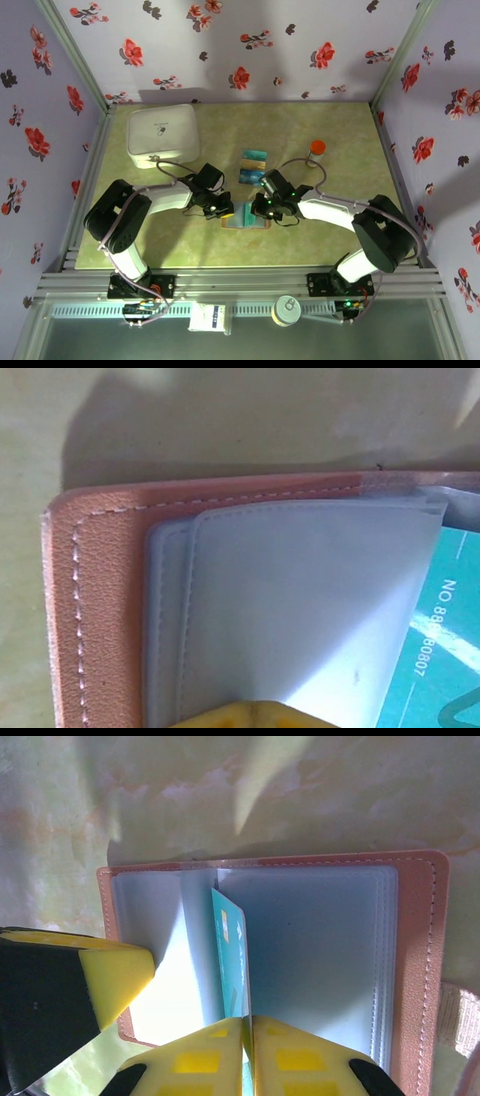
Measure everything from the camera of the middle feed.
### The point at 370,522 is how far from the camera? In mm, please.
about 90 mm

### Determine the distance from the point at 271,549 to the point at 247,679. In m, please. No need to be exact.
about 0.03 m

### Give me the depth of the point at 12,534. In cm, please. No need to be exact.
about 6 cm

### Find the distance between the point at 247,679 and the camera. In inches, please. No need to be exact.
about 3 in

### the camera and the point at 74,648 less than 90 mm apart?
yes

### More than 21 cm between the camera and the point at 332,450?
no

